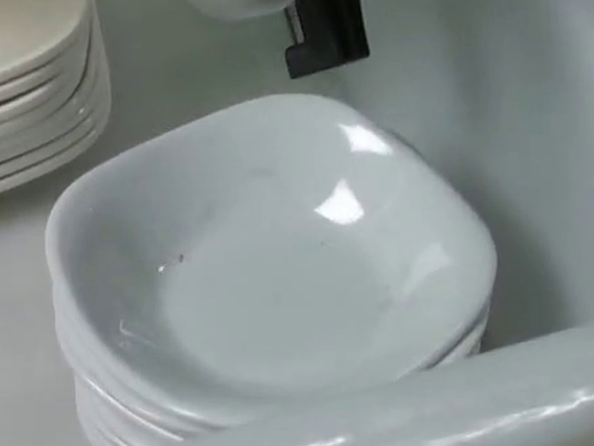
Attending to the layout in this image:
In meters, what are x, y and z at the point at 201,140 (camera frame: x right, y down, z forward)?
(-0.032, -0.028, 0.418)

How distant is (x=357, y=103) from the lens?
0.537 metres

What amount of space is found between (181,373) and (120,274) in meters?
0.041

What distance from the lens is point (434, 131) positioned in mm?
467

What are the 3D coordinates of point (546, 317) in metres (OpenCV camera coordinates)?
(0.084, 0.032, 0.406)

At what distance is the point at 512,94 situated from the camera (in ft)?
1.317

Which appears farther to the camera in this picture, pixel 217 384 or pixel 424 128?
pixel 424 128

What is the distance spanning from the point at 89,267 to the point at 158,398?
0.054 metres

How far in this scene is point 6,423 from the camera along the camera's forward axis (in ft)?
1.422

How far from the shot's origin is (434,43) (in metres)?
0.453

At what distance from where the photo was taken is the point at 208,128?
420mm

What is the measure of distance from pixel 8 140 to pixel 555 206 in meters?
0.209

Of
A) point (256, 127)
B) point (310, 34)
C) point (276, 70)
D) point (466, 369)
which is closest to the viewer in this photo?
point (466, 369)

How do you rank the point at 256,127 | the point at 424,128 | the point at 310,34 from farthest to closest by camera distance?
1. the point at 424,128
2. the point at 256,127
3. the point at 310,34

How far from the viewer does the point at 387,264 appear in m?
0.399

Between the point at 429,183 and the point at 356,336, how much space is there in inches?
2.29

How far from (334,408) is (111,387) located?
4.92 inches

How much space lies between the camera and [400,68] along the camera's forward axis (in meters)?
0.487

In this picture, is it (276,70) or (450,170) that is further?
(276,70)

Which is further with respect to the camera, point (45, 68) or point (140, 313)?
point (45, 68)

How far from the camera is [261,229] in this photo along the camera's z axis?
1.364ft

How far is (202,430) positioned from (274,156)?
0.110m

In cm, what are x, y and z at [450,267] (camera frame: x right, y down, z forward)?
(4.8, 1.4, 38.1)
